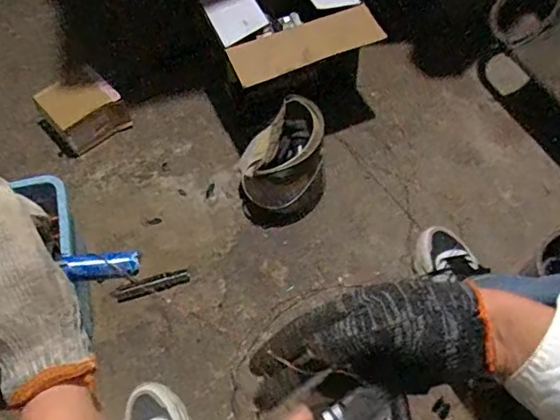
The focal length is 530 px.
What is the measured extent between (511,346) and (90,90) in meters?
0.880

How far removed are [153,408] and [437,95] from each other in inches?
31.31

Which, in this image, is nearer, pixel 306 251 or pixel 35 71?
pixel 306 251

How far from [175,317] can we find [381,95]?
59.2cm

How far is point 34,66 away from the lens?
1228 mm

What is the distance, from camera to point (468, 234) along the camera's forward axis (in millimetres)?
926

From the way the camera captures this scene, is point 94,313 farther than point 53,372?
Yes

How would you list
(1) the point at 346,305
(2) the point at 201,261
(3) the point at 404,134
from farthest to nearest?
(3) the point at 404,134, (2) the point at 201,261, (1) the point at 346,305

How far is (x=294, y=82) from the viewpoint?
3.356 ft

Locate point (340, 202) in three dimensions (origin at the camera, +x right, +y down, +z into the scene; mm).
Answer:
(111, -14, 964)

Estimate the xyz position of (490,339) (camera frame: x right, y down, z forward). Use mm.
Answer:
(133, 83, 334)

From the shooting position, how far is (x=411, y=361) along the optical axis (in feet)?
1.092

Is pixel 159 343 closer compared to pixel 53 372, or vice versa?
pixel 53 372

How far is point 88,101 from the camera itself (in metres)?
0.987

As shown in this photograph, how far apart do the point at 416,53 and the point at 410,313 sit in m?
0.916

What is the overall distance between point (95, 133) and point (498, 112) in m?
0.782

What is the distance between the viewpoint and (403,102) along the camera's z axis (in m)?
1.070

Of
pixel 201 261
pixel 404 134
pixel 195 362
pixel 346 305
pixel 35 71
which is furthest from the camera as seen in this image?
pixel 35 71

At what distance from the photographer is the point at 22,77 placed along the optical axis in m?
1.170

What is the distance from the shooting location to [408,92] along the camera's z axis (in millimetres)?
1081

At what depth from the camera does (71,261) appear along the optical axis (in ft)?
1.060

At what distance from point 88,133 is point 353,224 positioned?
0.531m

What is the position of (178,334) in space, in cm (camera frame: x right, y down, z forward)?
(-16.6, 20.3, 85.9)
